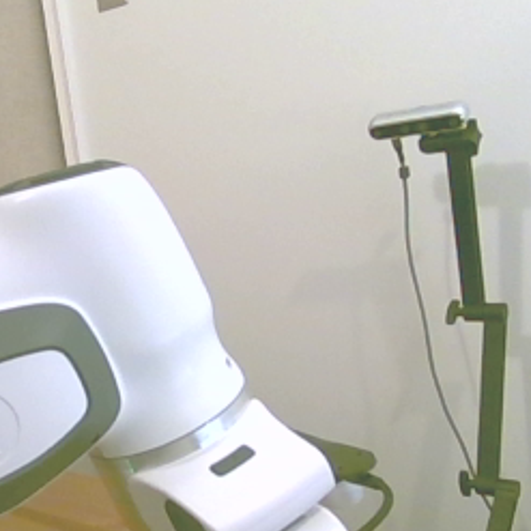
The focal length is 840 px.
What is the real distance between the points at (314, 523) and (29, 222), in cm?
18.0
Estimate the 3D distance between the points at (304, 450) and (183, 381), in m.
0.062
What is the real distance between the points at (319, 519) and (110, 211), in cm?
16.2
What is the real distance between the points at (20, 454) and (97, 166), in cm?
13.0
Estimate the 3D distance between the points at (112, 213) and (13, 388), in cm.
8.7
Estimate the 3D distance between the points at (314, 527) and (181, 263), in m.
0.131
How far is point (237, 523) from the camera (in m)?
0.349
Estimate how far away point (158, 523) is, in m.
0.395
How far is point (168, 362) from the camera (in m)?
0.376
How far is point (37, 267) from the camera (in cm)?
35.6
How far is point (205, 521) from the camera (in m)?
0.357
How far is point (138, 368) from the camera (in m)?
0.373
